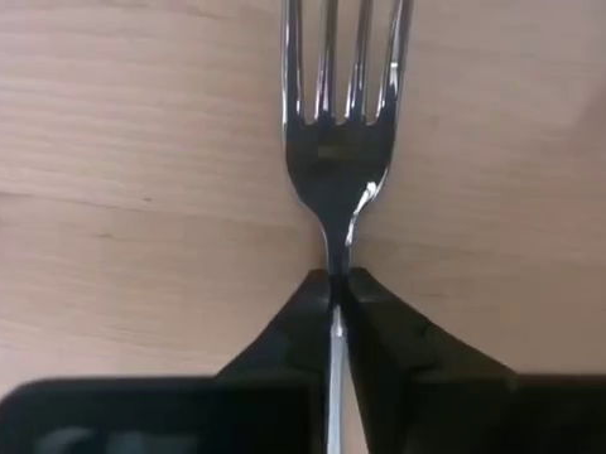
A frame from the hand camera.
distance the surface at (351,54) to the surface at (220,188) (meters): 0.042
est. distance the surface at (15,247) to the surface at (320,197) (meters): 0.078
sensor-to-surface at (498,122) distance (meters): 0.089
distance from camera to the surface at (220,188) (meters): 0.095
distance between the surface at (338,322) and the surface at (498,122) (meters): 0.059
